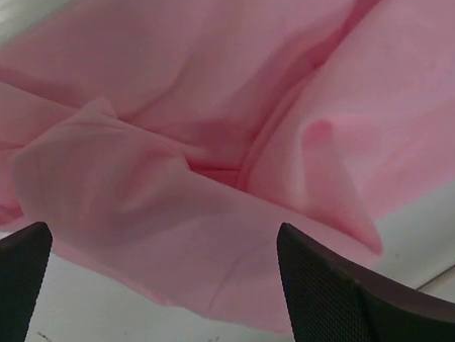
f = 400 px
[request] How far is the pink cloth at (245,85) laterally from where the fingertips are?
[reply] Roughly 41 millimeters to the right for the pink cloth at (245,85).
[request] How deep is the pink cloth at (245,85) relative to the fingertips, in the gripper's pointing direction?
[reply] Close to 93 millimeters.
